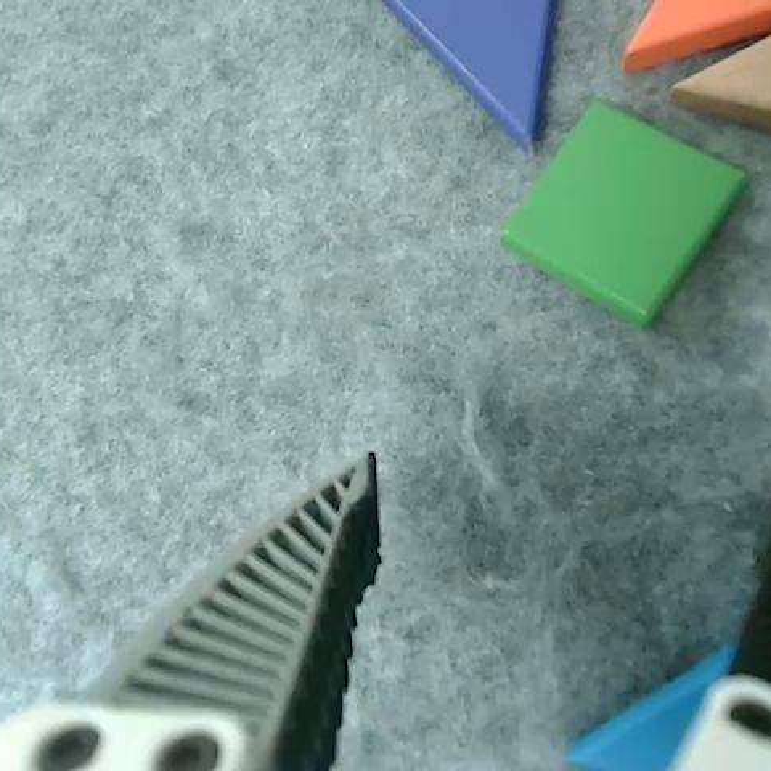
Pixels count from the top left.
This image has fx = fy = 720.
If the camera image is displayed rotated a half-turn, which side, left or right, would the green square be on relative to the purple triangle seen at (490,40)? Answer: left
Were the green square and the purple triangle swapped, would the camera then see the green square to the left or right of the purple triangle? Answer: left
